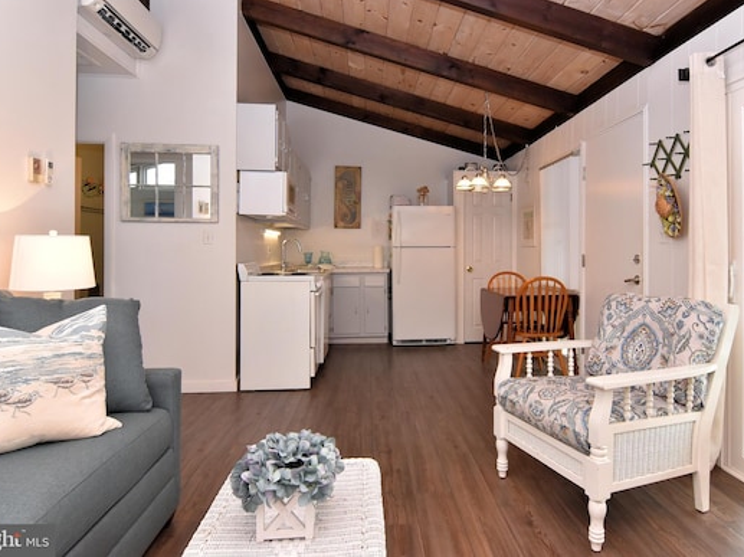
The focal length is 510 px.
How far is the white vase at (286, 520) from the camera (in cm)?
121.2
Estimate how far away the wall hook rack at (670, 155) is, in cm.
285.4
